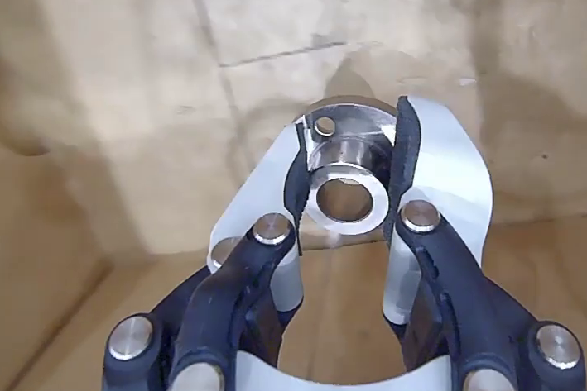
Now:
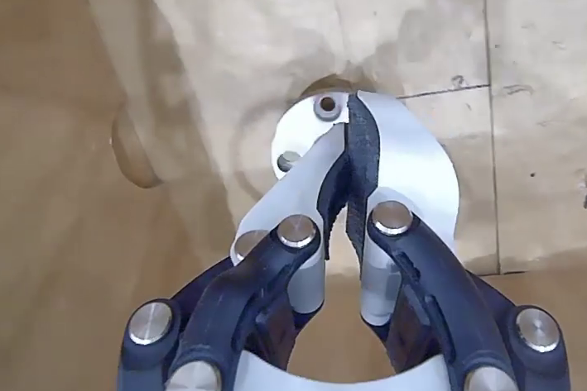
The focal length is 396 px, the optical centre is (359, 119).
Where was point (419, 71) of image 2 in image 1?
[274, 30]
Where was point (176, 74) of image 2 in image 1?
[48, 41]
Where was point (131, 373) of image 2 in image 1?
on the gripper
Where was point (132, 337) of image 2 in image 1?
on the gripper
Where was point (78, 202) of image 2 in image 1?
out of view
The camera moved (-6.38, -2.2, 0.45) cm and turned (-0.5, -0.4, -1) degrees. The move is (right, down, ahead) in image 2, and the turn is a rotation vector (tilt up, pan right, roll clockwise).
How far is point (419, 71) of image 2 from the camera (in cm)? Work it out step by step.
Match in image 1: (274, 30)
Lens distortion: small
With the camera's turn undone = (274, 30) rotated by (0.5, 0.4, 1) degrees = (278, 25)
Parallax in x = 278 − 419 = -141 px
Pixels from centre = 278 − 359 = -81 px
Depth = (focal length × move right − pixels from centre × move ahead) / parallax = (396 × (-6.38) − (-81) × 0.45) / (-141) = (-2526.48 − (-36.45)) / (-141) = -2490.03 / (-141) = 17.7 cm
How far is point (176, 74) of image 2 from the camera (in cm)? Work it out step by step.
Match in image 1: (48, 41)
Lens distortion: small
With the camera's turn undone = (48, 41) rotated by (0.5, 0.4, 1) degrees = (53, 32)
Parallax in x = 53 − 176 = -123 px
Pixels from centre = 53 − 359 = -306 px
Depth = (focal length × move right − pixels from centre × move ahead) / parallax = (396 × (-6.38) − (-306) × 0.45) / (-123) = (-2526.48 − (-137.7)) / (-123) = -2388.78 / (-123) = 19.4 cm
